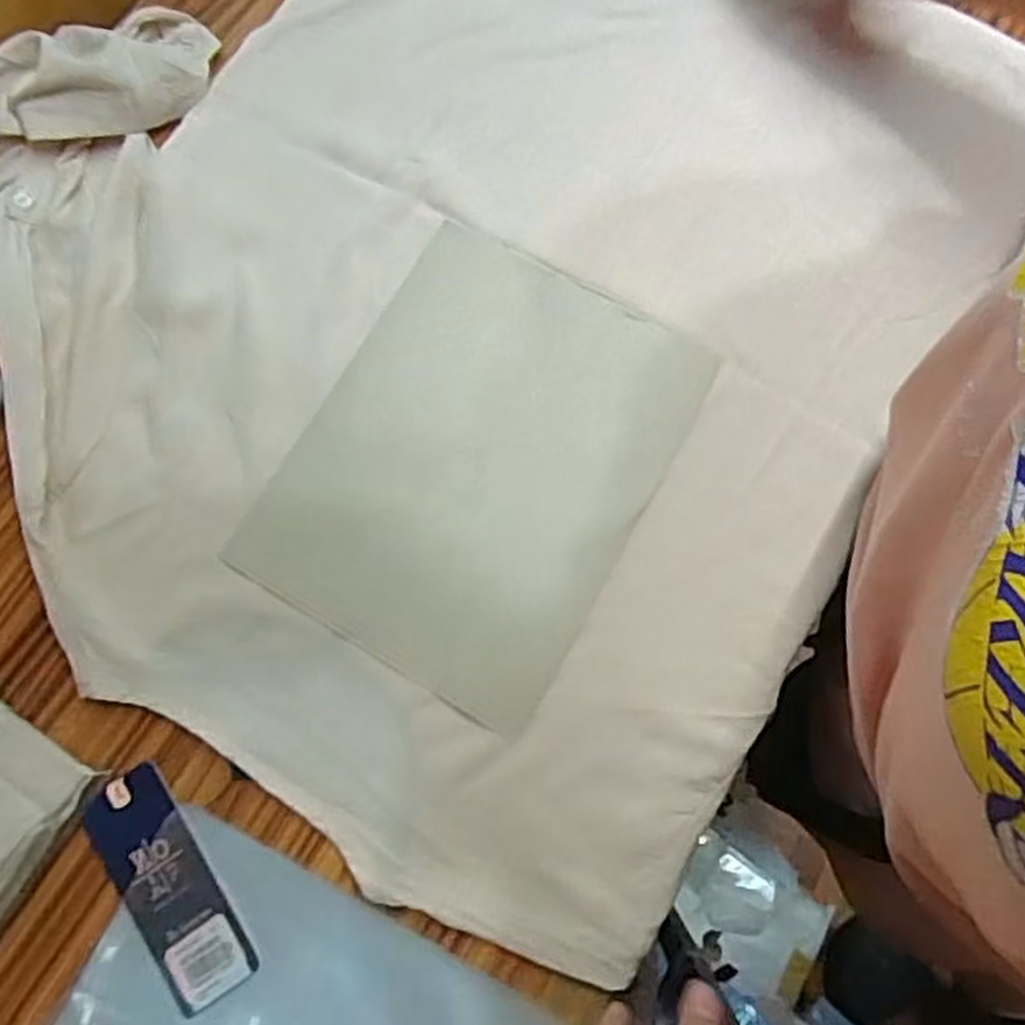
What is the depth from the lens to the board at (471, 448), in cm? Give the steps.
Edges: (590, 288), (369, 656)
True size across the line of sight ≈ 25.7 cm
Size in pixels = √((590 − 369)² + (656 − 288)²) = 429 px
Focal length ≈ 820 px
Depth = focal length × true size / size in pixels = 820 × 25.7 / 429 = 49.1 cm
